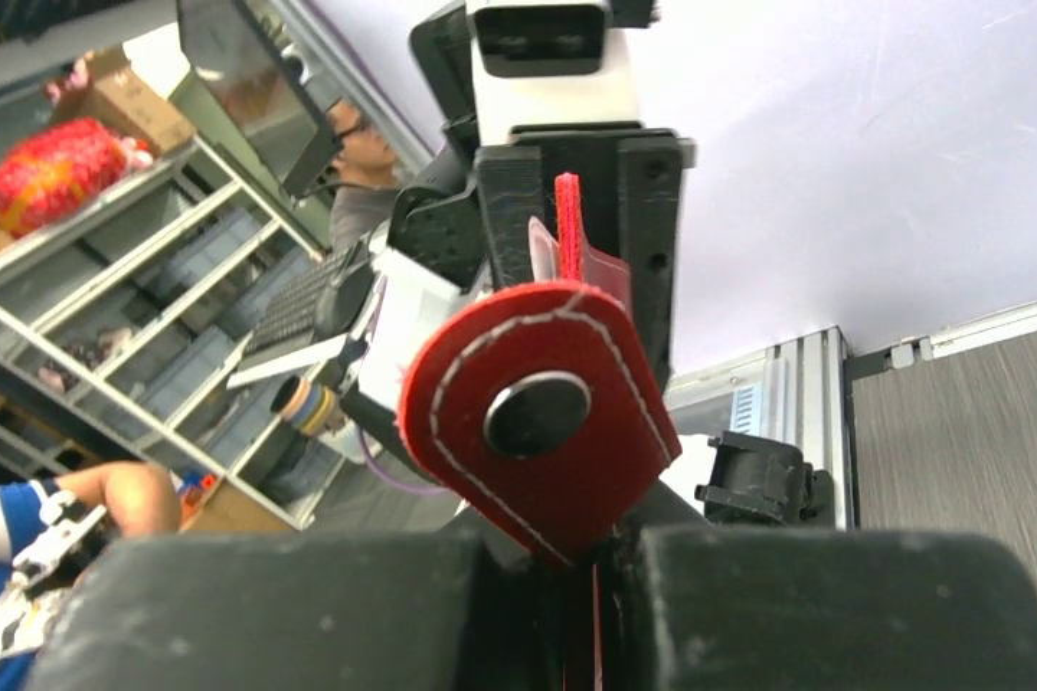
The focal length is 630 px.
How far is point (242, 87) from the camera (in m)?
0.625
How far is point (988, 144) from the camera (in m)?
0.559
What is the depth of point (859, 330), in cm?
73.3
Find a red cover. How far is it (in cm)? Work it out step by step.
Location: (65, 164)
Edges: (34, 137), (71, 212)
Apparent size = √((71 − 34)² + (212 − 137)²) = 84 px
Actual size ≈ 39.7 cm
Depth = focal length × actual size ÷ apparent size = 630 × 39.7 ÷ 84 = 297.8 cm
